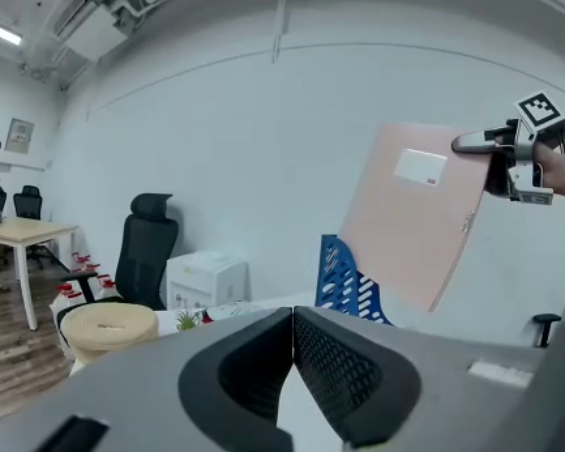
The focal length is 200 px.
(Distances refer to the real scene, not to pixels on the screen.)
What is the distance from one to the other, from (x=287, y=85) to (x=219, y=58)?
65.3cm

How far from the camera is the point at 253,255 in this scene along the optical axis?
1095mm

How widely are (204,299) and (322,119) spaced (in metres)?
1.069

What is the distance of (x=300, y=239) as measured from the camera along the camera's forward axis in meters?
1.010

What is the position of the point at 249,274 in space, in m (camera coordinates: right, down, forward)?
(-0.185, 0.280, 1.111)

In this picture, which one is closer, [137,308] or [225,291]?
[137,308]

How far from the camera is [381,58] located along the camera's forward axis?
806 mm

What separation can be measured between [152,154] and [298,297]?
1.462 meters

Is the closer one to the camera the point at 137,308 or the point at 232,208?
the point at 137,308

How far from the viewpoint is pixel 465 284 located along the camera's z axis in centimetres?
76.5

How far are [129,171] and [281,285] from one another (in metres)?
1.552

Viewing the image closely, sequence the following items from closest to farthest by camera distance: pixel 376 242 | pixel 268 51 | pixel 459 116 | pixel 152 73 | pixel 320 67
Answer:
1. pixel 376 242
2. pixel 459 116
3. pixel 320 67
4. pixel 268 51
5. pixel 152 73

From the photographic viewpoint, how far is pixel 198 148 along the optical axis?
1.181m

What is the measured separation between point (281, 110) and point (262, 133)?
17.2 cm

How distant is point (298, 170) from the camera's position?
99.4cm

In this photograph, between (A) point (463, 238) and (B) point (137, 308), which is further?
(B) point (137, 308)

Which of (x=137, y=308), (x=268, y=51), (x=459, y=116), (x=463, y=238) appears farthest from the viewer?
(x=268, y=51)

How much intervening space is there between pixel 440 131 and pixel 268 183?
85.7 cm

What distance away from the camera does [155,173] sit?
1.314m

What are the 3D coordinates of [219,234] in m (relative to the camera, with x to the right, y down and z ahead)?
(-0.373, 0.054, 1.156)

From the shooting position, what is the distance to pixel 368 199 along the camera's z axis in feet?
1.295

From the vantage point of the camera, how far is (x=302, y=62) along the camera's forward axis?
94.6cm

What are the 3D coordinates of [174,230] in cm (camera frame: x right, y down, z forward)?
(-61.9, 3.4, 106.1)
